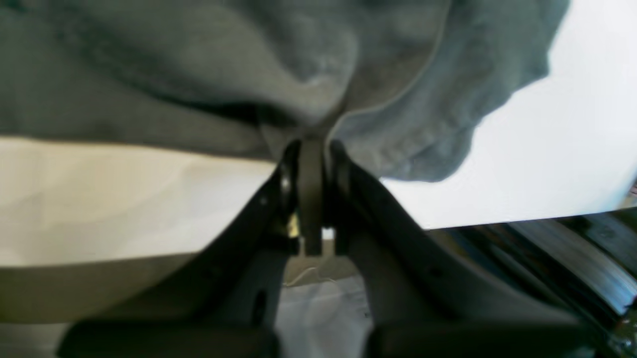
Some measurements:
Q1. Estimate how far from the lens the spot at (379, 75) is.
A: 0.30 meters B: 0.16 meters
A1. B: 0.16 meters

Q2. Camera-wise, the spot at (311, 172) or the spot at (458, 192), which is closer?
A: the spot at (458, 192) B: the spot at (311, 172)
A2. B: the spot at (311, 172)

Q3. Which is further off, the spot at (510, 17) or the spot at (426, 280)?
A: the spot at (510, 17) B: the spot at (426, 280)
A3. A: the spot at (510, 17)

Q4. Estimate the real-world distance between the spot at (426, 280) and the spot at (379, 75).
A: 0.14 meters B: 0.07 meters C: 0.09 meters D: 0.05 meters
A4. A: 0.14 meters

